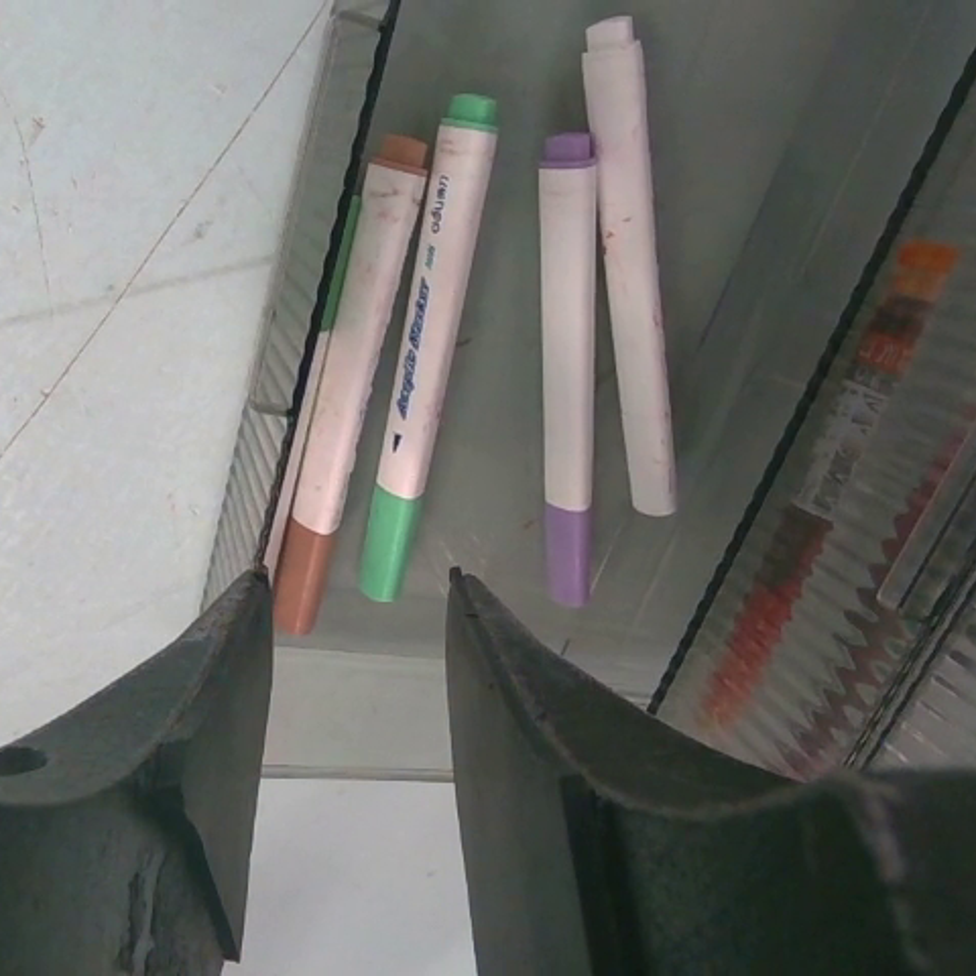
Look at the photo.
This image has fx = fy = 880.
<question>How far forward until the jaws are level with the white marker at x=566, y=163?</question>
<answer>about 9.8 cm</answer>
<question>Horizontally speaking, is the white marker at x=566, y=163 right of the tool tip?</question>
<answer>yes</answer>
